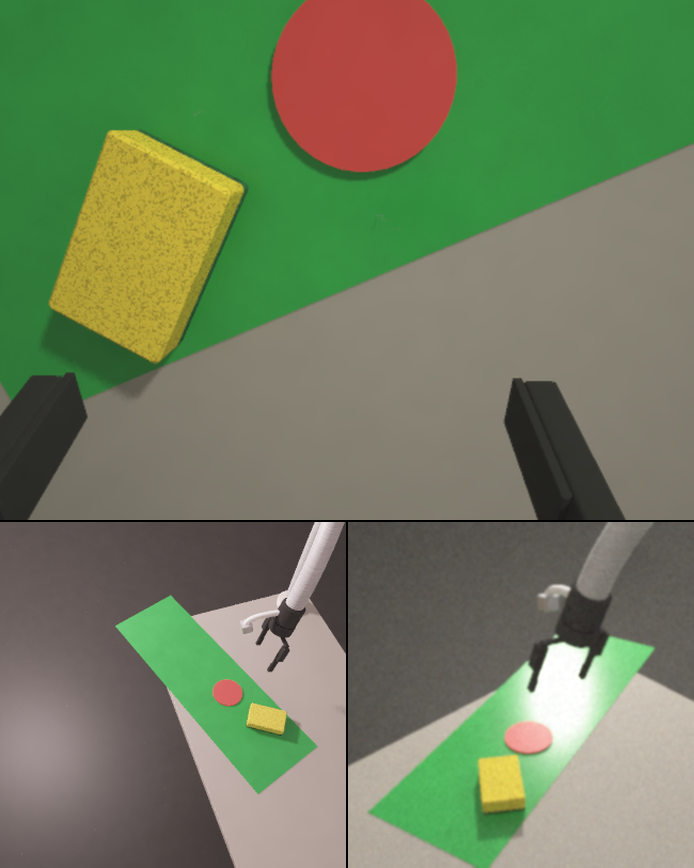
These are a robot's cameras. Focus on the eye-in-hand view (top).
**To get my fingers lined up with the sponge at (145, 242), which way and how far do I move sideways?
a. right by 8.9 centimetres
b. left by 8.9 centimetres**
b

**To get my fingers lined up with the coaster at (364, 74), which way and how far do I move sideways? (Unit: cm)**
Right by 1.9 centimetres

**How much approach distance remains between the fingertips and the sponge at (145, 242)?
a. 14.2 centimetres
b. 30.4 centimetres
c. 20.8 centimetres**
a

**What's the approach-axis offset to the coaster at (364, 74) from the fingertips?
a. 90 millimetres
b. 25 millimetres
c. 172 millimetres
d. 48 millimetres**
c

